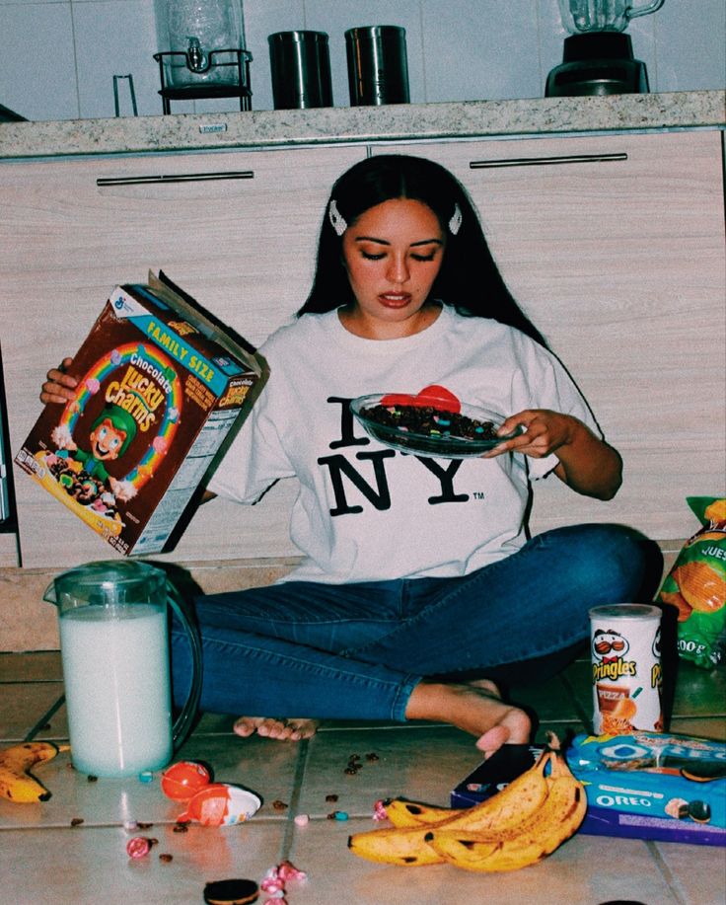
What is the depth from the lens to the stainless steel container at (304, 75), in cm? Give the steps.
Edges: (300, 30), (300, 109)
Actual size across the line of sight ~ 12.8 cm
Apparent size = 109 - 30 = 79 px
Focal length ~ 1150 px
Distance from the camera = focal length * actual size / apparent size = 1150 * 12.8 / 79 = 186.3 cm
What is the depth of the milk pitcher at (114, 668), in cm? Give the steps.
Edges: (110, 560), (145, 777)
Actual size across the line of sight ~ 23.2 cm
Apparent size = sqrt((145 - 110)**2 + (777 - 560)**2) = 220 px
Distance from the camera = focal length * actual size / apparent size = 1150 * 23.2 / 220 = 121.3 cm
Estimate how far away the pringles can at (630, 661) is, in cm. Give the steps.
Edges: (625, 603), (627, 734)
Actual size across the line of sight ~ 13.5 cm
Apparent size = sqrt((627 - 625)**2 + (734 - 603)**2) = 131 px
Distance from the camera = focal length * actual size / apparent size = 1150 * 13.5 / 131 = 118.5 cm
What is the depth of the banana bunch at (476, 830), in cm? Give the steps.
Edges: (359, 857), (573, 773)
Actual size across the line of sight ~ 19.5 cm
Apparent size = sqrt((573 - 359)**2 + (857 - 773)**2) = 230 px
Distance from the camera = focal length * actual size / apparent size = 1150 * 19.5 / 230 = 97.5 cm
